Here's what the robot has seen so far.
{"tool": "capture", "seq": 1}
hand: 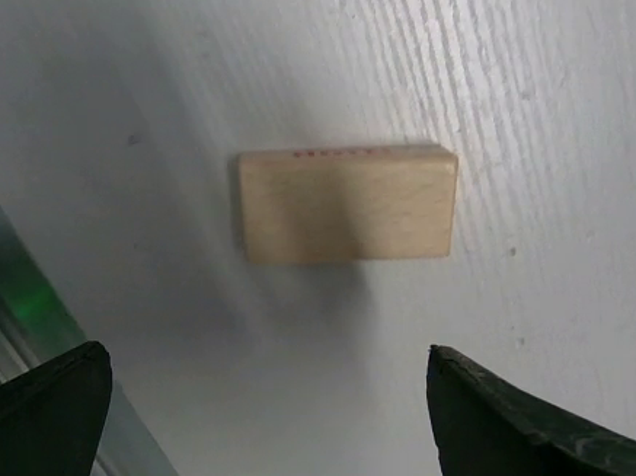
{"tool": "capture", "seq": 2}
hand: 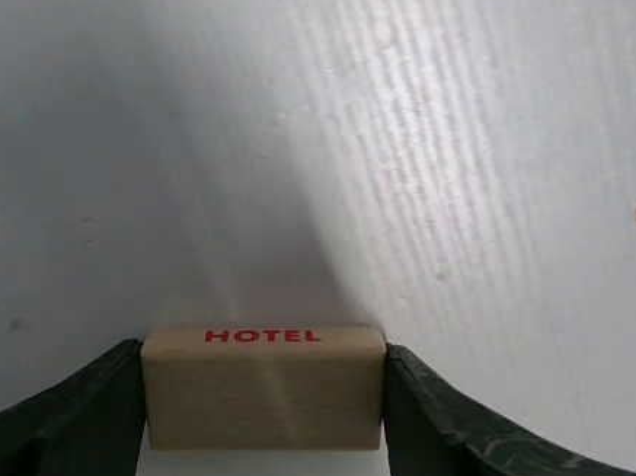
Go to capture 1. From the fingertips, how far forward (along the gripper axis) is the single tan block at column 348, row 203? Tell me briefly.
Around 39mm forward.
